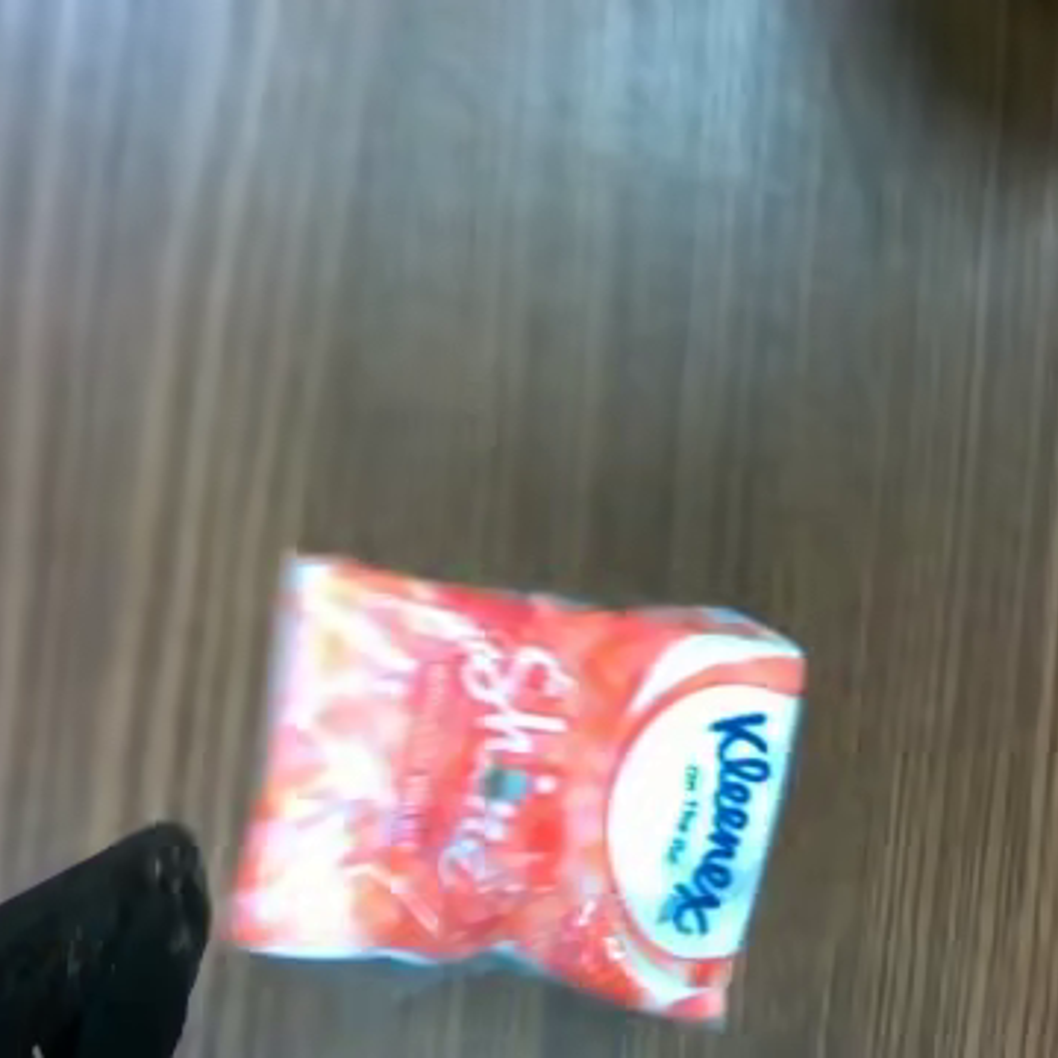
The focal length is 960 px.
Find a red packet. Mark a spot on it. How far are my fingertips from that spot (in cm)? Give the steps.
Where the fingertips would meet: pixel (662, 877), depth ≈ 9.5 cm
Red packet: pixel (533, 745), depth ≈ 12.3 cm
Forward = object depth - fingertip depth = 12.3 - 9.5 = 2.8 cm
Right of the fingertips ≈ -1.7 cm
Down from the fingertips ≈ -0.7 cm
Distance = sqrt(forward^2 + right^2 + down^2) = sqrt(2.8^2 + (-1.7)^2 + (-0.7)^2) = 3.3 cm
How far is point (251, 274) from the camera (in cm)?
15.1
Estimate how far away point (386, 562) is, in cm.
15.3
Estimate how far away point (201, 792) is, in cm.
15.1
